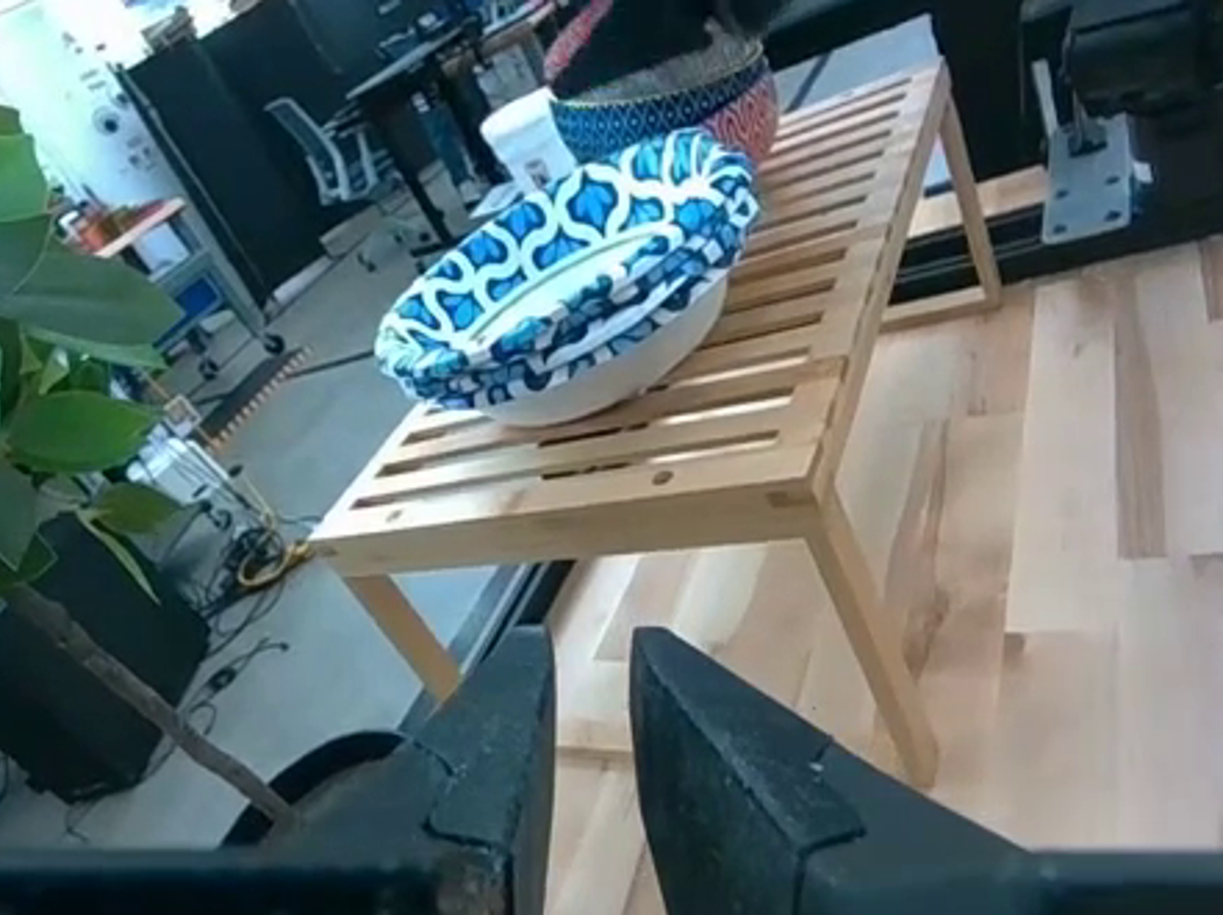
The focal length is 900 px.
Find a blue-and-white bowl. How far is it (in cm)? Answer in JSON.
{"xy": [486, 342], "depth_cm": 35.0}
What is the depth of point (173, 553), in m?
3.496
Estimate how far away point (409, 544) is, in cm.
40.8
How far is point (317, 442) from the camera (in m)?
3.803
